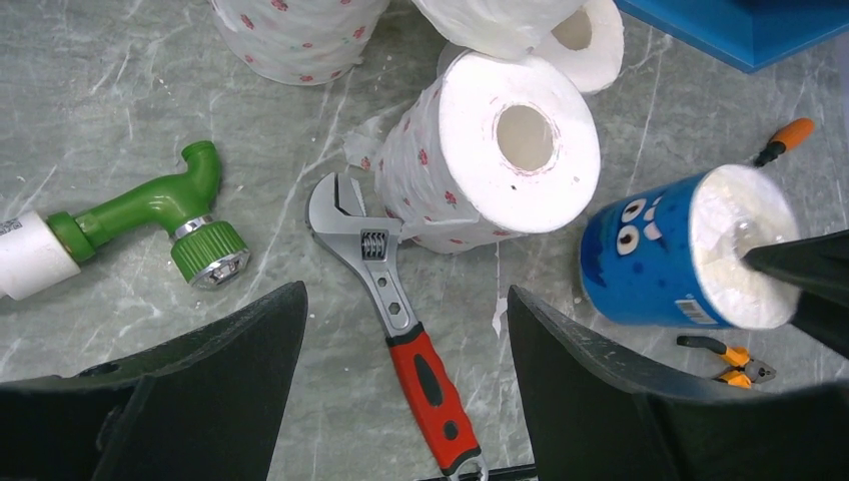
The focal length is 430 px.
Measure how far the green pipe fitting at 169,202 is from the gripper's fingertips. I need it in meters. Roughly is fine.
0.18 m
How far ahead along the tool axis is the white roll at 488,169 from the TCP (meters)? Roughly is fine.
0.10 m
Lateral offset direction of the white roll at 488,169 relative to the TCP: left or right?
right
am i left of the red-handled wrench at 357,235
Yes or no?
no
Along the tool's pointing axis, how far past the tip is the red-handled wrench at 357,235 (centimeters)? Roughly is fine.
11 cm
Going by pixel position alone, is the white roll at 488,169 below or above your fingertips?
above
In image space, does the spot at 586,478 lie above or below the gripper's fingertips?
below
